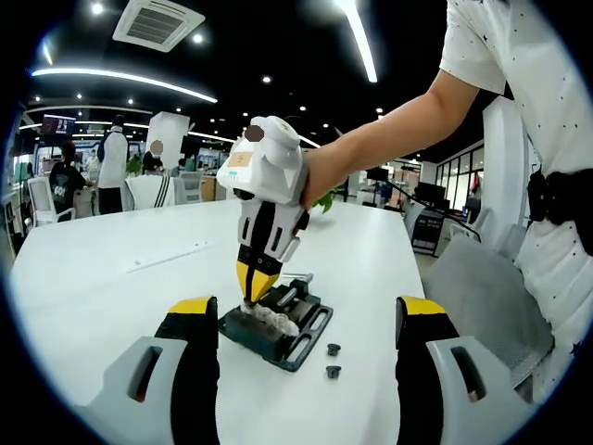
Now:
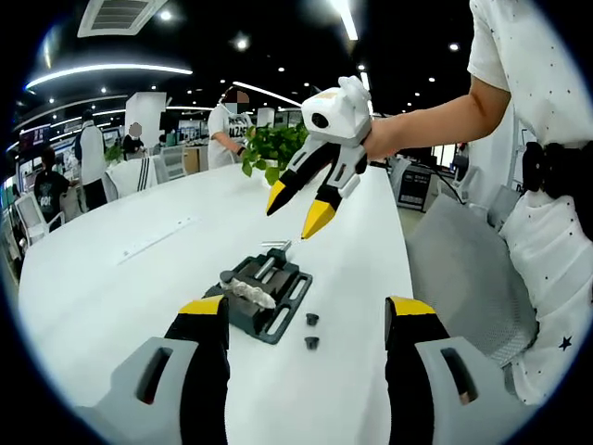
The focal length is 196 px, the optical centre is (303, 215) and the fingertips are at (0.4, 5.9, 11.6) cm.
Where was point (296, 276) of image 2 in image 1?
[317, 308]
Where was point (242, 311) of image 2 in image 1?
[264, 336]
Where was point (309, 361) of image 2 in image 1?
[329, 390]
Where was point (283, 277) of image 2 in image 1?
[305, 308]
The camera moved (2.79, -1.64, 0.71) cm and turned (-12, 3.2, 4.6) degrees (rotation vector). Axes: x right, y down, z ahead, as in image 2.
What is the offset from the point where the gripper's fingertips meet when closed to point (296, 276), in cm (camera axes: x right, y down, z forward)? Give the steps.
In image 1: (317, 308)
Lens distortion: too large to triangulate
Estimated depth ≈ 32.7 cm
Right of the camera ≈ -1.3 cm
Down from the camera ≈ 10.6 cm
From the fingertips = (right, down, depth) − fingertips = (-1.3, 10.6, 32.7) − (0.4, 5.9, 11.6) = (-1.7, 4.7, 21.1) cm
Between the fingers? no
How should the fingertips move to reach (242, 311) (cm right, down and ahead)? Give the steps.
In image 1: (264, 336)
Lens distortion: too large to triangulate
Estimated depth ≈ 21.0 cm
Right of the camera ≈ -7.4 cm
Down from the camera ≈ 11.7 cm
From the fingertips = (right, down, depth) − fingertips = (-7.4, 11.7, 21.0) − (0.4, 5.9, 11.6) = (-7.8, 5.8, 9.4) cm
Between the fingers? no
